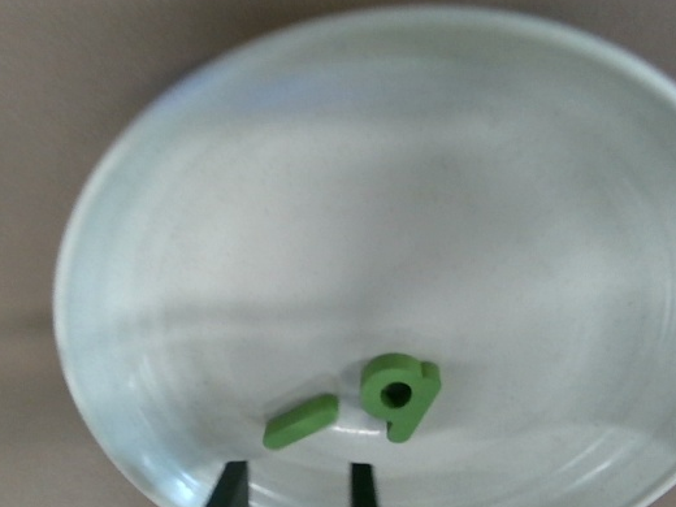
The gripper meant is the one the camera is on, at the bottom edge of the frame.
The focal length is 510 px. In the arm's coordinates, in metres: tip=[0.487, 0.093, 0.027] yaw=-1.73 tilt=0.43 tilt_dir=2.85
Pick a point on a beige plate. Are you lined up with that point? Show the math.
Beige plate: at (462, 203)
Where the gripper would land: (309, 432)
Error right in the image ≈ 0.047 m
Error up in the image ≈ 0.089 m
Image right, in the arm's axes = (cos(yaw), sin(yaw)) = (cos(-1.73), sin(-1.73)) = (-0.159, -0.987)
Image up, in the arm's axes = (-sin(yaw), cos(yaw)) = (0.987, -0.159)
Move = error right × image right + error up × image up = 0.047 × (-0.159, -0.987) + 0.089 × (0.987, -0.159) = (0.080, -0.061) m
Goal = tip + move = (0.487, 0.093) + (0.080, -0.061) = (0.567, 0.032) m
Distance to move = √(0.080² + (-0.061)²) = 0.101 m
Lined up (within 0.02 m)? 0.101 ≥ 0.02, so no
